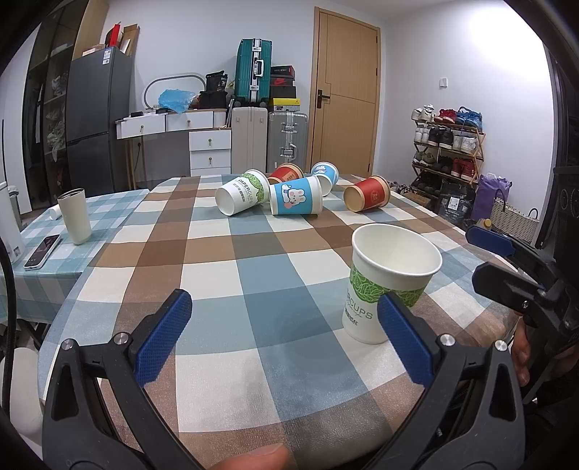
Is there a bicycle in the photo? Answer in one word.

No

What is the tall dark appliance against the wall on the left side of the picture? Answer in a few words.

A refrigerator

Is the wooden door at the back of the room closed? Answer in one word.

Yes

From the camera's point of view, is pixel (415,364) more than 4 centimeters away? Answer yes or no.

yes

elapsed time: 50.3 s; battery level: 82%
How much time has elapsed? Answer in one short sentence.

The elapsed time is 50.3 seconds.

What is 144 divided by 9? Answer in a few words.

It is 16

